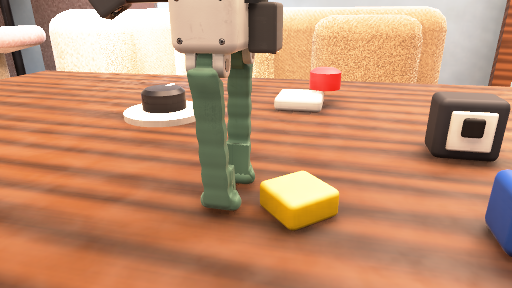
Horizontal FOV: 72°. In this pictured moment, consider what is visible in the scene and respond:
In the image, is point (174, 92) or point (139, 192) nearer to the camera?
point (139, 192)

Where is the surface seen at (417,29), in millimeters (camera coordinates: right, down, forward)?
(743, -527, 1625)

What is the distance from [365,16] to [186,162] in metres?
1.55

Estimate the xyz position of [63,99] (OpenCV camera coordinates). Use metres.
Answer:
(-0.380, -0.088, 0.698)

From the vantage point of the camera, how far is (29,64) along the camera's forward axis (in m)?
3.08

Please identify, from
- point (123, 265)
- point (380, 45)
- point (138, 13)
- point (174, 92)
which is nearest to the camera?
point (123, 265)

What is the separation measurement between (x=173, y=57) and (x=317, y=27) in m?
0.80

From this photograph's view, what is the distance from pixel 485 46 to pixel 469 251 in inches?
97.39

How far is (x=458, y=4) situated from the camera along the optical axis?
2.19m

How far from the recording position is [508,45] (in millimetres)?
2009

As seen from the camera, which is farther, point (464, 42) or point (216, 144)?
point (464, 42)

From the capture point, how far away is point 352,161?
40.0 cm

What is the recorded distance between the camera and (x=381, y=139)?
46.8 cm

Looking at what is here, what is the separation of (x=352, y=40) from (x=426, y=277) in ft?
5.26

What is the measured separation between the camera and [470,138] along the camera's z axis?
383 mm

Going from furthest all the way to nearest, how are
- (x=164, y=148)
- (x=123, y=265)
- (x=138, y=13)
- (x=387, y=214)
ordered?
(x=138, y=13), (x=164, y=148), (x=387, y=214), (x=123, y=265)

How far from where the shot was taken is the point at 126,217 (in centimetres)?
29.4

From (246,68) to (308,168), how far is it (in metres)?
0.13

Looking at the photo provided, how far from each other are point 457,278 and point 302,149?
0.24m

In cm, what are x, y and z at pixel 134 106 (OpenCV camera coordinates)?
(-20.3, -6.3, 59.0)

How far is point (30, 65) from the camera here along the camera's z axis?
3.08m

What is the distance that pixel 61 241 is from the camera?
264 millimetres

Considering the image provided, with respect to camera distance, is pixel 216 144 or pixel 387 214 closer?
pixel 216 144
